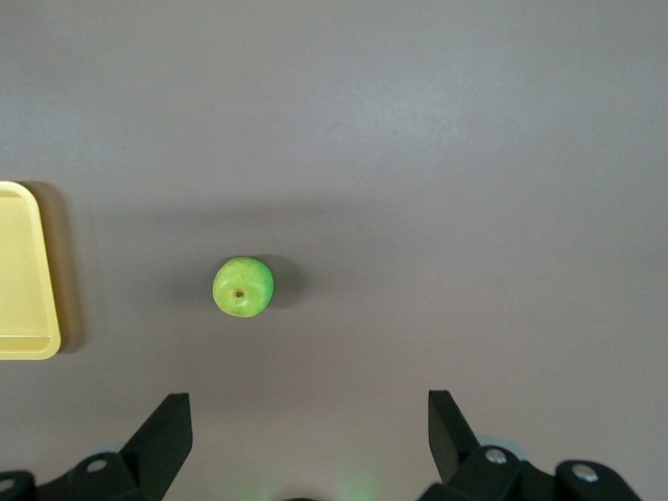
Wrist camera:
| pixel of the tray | (21, 346) |
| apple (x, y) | (242, 287) |
